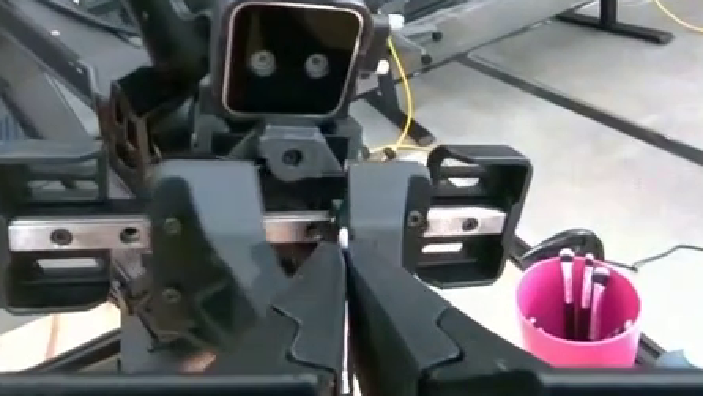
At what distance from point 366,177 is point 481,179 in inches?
2.35

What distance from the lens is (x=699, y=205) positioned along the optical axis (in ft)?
5.766

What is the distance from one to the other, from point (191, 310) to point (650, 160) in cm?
216.9

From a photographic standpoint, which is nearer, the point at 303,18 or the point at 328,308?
the point at 328,308

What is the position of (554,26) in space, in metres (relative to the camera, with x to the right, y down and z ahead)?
(1.194, -1.025, 3.120)

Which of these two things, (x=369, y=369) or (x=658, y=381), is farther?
(x=369, y=369)

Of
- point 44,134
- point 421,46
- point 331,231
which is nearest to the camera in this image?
point 331,231

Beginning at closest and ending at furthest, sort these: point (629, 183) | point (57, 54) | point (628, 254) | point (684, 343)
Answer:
point (57, 54) < point (684, 343) < point (628, 254) < point (629, 183)

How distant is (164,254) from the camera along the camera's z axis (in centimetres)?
14.6

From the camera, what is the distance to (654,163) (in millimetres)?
1965

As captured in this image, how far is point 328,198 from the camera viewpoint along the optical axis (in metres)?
0.181

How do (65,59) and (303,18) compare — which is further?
(65,59)

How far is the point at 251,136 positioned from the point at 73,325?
0.589 metres

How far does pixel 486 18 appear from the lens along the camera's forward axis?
11.121 feet

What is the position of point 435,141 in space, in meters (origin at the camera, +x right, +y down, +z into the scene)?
(0.380, -0.263, 2.397)

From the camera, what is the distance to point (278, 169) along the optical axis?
0.563 ft

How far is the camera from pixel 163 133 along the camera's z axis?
25.3 cm

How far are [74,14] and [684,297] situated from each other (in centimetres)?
164.9

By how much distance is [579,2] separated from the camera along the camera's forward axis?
3223mm

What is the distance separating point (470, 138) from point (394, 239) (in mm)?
2282

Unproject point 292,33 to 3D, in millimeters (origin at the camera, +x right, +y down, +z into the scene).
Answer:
(-19, -53, 161)

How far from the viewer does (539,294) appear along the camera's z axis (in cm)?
38.2

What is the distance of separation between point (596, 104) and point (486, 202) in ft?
7.887
